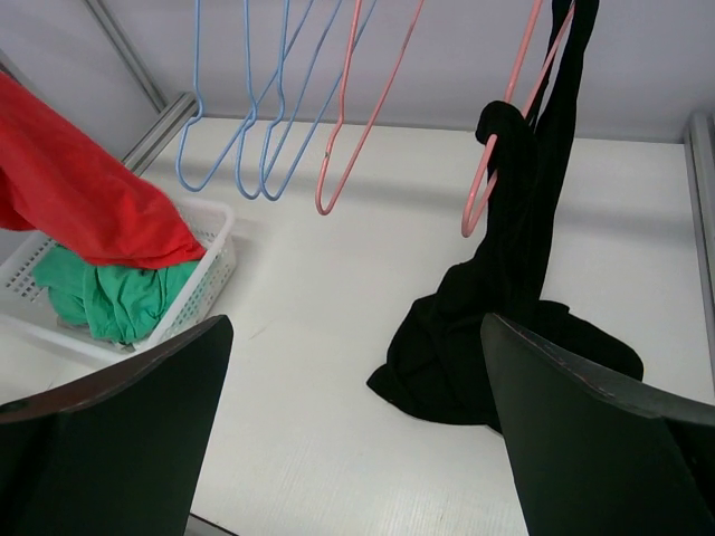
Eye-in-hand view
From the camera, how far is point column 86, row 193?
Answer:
Somewhere near 521 mm.
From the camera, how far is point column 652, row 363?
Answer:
Somewhere near 493 mm.
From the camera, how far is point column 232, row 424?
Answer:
Somewhere near 554 mm.
